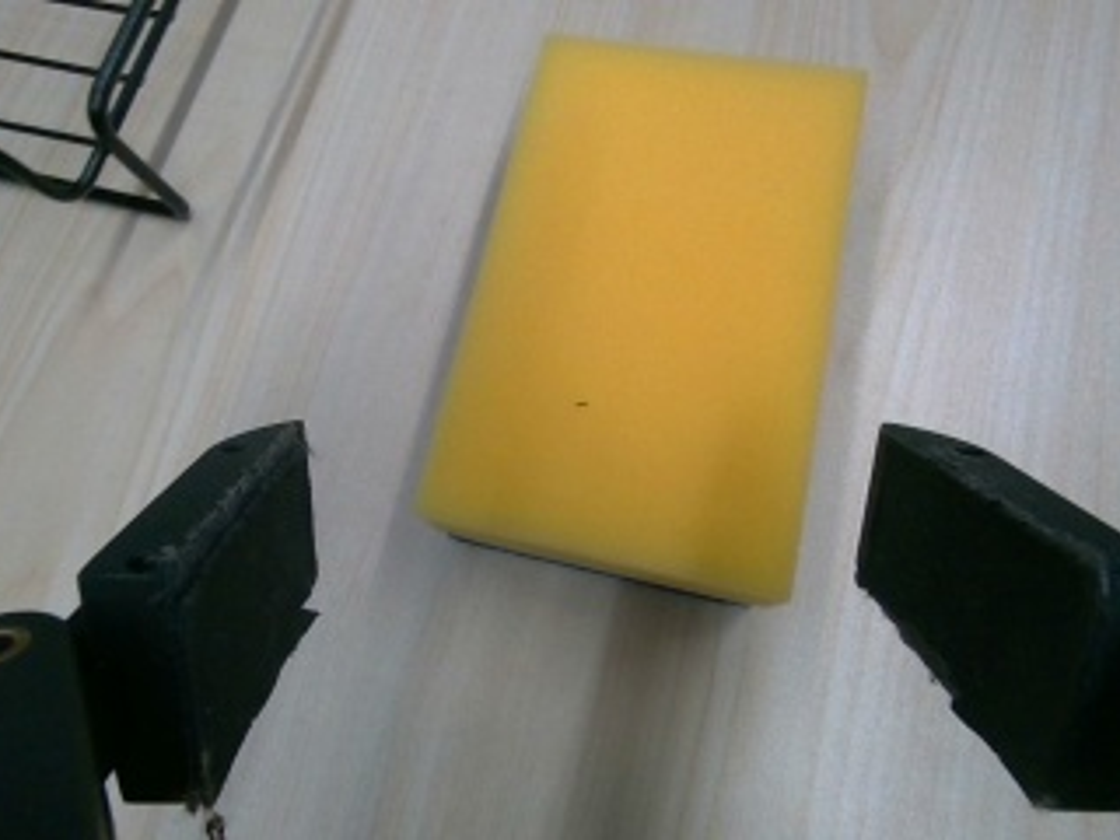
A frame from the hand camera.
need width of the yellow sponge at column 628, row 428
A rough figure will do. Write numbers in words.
seven centimetres
